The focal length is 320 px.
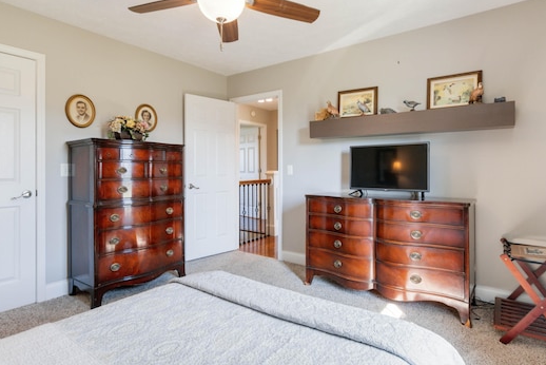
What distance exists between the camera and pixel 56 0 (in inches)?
101

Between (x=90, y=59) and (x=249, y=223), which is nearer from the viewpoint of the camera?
(x=90, y=59)

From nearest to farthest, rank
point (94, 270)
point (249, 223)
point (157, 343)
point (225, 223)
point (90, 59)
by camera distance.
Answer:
1. point (157, 343)
2. point (94, 270)
3. point (90, 59)
4. point (225, 223)
5. point (249, 223)

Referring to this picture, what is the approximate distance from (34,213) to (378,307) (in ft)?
10.2

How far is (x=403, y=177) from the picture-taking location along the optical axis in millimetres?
2926

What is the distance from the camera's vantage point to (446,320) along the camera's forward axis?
247 cm

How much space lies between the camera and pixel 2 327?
2328 mm

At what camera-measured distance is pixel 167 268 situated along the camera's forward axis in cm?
320

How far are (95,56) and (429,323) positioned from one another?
12.6 feet

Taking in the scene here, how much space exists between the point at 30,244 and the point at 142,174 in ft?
3.68

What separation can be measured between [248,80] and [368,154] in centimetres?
212

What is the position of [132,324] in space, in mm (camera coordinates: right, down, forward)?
(-515, 518, 1149)

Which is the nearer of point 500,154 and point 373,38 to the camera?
point 500,154

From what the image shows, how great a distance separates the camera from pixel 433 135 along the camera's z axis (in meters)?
3.01

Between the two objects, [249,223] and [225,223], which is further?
[249,223]

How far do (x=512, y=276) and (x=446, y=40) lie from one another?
2140 mm

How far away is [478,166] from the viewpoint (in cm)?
282

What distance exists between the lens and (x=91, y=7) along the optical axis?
2686 mm

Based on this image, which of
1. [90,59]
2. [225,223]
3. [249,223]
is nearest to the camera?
[90,59]

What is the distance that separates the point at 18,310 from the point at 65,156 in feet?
4.53

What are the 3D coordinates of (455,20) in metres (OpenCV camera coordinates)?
(1.64, -1.45, 2.91)

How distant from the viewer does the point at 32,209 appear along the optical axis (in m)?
2.76

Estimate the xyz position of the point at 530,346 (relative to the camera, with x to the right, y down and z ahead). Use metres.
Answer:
(1.68, 1.07, 2.10)
